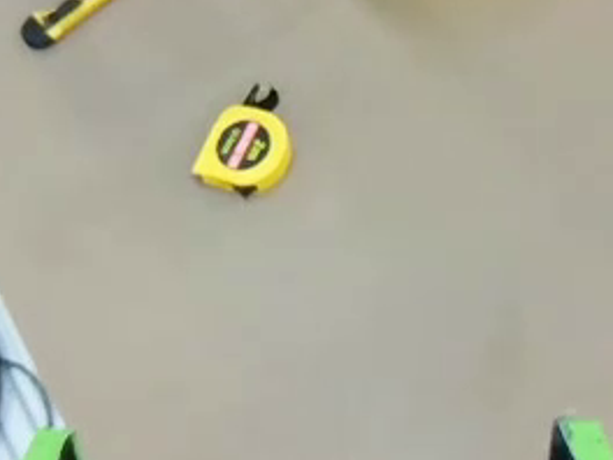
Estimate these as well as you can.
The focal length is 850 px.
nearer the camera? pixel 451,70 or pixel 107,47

pixel 451,70

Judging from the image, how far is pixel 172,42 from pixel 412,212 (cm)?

26.5

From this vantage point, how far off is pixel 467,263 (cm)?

54.7

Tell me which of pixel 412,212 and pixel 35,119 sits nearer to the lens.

pixel 412,212

